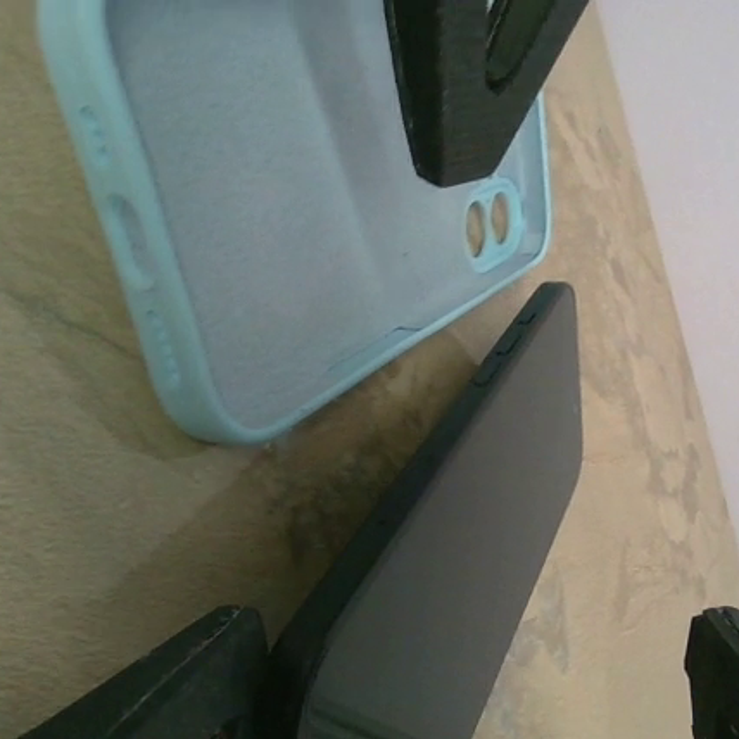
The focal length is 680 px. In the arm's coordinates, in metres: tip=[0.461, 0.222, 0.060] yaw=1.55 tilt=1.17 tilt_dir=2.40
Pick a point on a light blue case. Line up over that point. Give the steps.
Light blue case: at (289, 258)
Going straight down, the gripper lands at: (386, 643)
Offset right in the image ≈ -0.005 m
Offset up in the image ≈ 0.072 m
Image right, in the arm's axes = (cos(yaw), sin(yaw)) = (cos(1.55), sin(1.55)) = (0.021, 1.000)
Image up, in the arm's axes = (-sin(yaw), cos(yaw)) = (-1.000, 0.021)
Move = offset right × image right + offset up × image up = -0.005 × (0.021, 1.000) + 0.072 × (-1.000, 0.021) = (-0.072, -0.003) m
Goal = tip + move = (0.461, 0.222) + (-0.072, -0.003) = (0.389, 0.219) m
Length of the move = √((-0.072)² + (-0.003)²) = 0.072 m
Lined up to begin with (within 0.02 m)? 0.072 ≥ 0.02, so no
